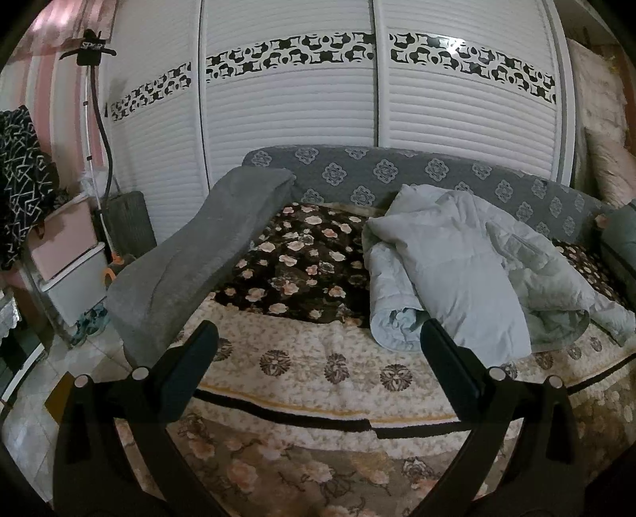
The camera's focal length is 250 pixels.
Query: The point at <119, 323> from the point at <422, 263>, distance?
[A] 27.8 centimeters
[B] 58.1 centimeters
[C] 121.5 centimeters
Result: B
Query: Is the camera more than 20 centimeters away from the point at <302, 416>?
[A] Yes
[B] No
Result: A
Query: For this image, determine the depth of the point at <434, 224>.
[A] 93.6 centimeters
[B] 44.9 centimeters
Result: B
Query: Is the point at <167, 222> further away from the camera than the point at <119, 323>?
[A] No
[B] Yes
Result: B
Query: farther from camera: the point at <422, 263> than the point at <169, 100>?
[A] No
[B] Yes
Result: A
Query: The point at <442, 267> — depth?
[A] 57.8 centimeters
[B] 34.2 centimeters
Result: B
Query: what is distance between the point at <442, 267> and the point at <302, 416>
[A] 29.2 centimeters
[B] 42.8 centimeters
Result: A
